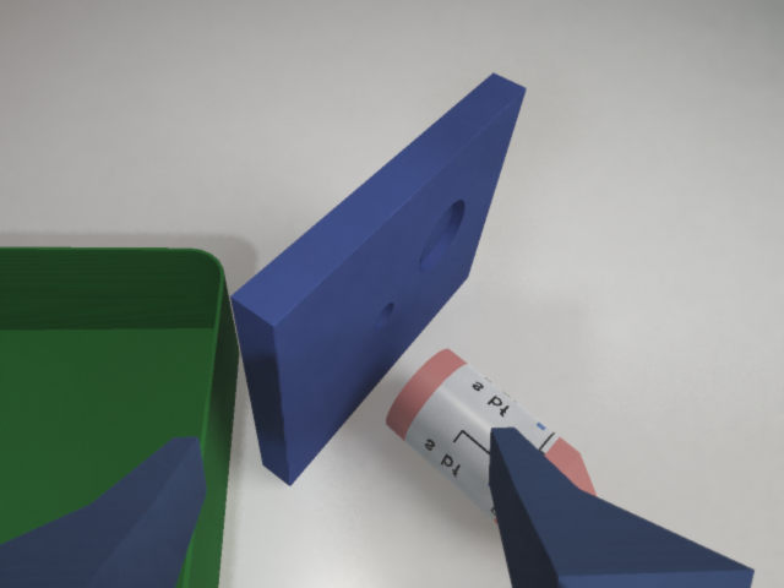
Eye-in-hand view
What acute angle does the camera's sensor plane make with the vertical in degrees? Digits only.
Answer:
52
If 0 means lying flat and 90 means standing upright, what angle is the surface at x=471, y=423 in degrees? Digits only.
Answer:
20
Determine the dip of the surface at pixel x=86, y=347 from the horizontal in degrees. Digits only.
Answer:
0
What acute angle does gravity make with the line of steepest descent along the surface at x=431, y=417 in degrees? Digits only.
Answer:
48
